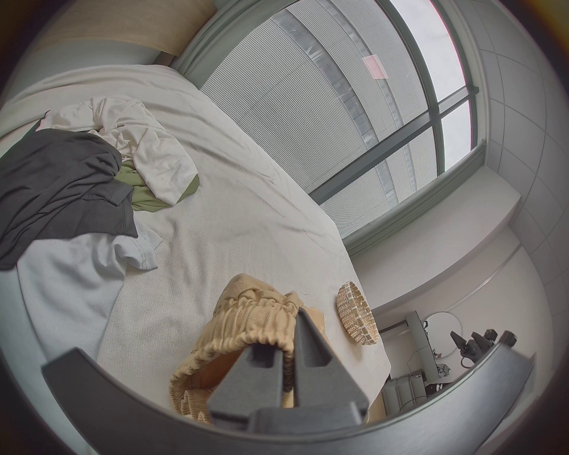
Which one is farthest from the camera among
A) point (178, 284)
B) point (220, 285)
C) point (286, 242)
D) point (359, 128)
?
point (359, 128)

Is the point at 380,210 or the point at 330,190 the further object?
the point at 380,210

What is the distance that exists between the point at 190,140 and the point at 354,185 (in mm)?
1426

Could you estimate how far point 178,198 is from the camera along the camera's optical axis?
0.254 meters

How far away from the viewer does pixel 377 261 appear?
1.755 metres

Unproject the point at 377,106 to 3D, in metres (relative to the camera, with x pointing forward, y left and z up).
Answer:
(0.972, -0.802, 1.041)

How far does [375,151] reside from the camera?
122.1 centimetres

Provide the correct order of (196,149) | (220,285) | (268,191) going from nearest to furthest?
(220,285) < (196,149) < (268,191)

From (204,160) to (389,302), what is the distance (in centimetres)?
214.4

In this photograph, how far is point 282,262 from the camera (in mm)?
434

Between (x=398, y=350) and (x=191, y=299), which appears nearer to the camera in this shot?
(x=191, y=299)

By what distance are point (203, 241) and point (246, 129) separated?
108.5 cm

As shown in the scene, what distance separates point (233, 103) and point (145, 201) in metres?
1.082

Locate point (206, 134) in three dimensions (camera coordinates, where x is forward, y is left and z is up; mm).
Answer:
(464, 279, 335)

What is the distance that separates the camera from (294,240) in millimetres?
567

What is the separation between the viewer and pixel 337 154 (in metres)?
1.269

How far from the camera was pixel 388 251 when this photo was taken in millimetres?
1722

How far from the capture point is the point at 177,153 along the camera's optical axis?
26.9cm

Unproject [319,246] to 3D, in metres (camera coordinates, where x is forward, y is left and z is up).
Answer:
(0.771, -0.181, -0.097)

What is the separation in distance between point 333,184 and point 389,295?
1452 mm

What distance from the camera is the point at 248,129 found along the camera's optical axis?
1.022 metres

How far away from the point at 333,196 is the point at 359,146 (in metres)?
0.544
